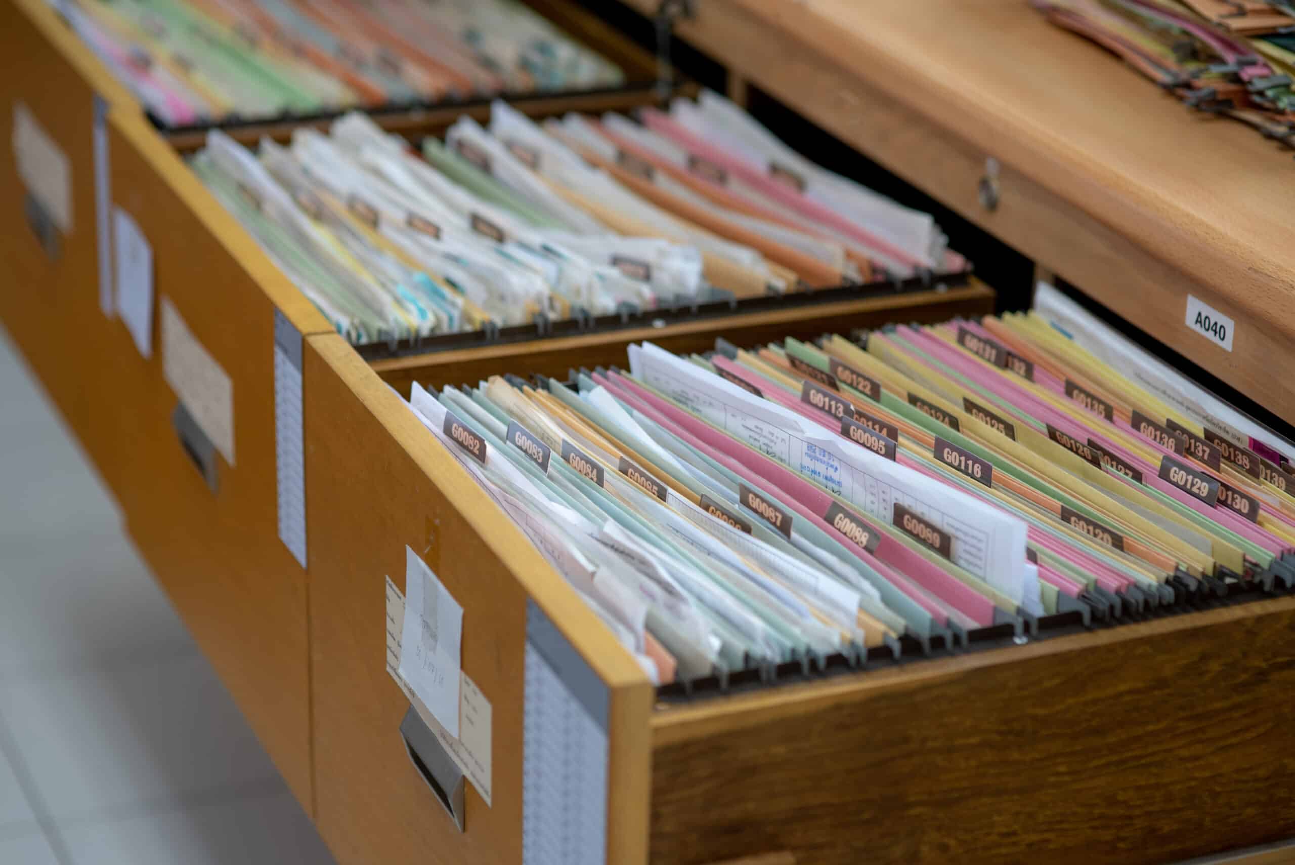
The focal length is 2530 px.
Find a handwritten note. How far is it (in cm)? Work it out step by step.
Position in the image: (431, 643)
Edge pixels: (416, 553), (445, 731)
Apparent size = √((445 − 416)² + (731 − 553)²) = 180 px
Actual size ≈ 10.4 cm
Distance = focal length × actual size ÷ apparent size = 2530 × 10.4 ÷ 180 = 146.2 cm
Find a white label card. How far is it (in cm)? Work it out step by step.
Position in the image: (469, 708)
Edge pixels: (389, 576), (489, 801)
Apparent size = √((489 − 389)² + (801 − 576)²) = 246 px
Actual size ≈ 14.0 cm
Distance = focal length × actual size ÷ apparent size = 2530 × 14.0 ÷ 246 = 144.0 cm
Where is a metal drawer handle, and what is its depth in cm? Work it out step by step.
Position in the image: (434, 766)
Edge pixels: (405, 712), (463, 830)
Apparent size = √((463 − 405)² + (830 − 712)²) = 131 px
Actual size ≈ 7.7 cm
Distance = focal length × actual size ÷ apparent size = 2530 × 7.7 ÷ 131 = 148.7 cm
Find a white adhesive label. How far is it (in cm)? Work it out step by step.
Position in the image: (290, 437)
Edge pixels: (280, 312), (303, 566)
Apparent size = √((303 − 280)² + (566 − 312)²) = 255 px
Actual size ≈ 17.0 cm
Distance = focal length × actual size ÷ apparent size = 2530 × 17.0 ÷ 255 = 168.7 cm
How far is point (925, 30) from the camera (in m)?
1.825
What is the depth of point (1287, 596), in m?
1.424
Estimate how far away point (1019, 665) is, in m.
1.352
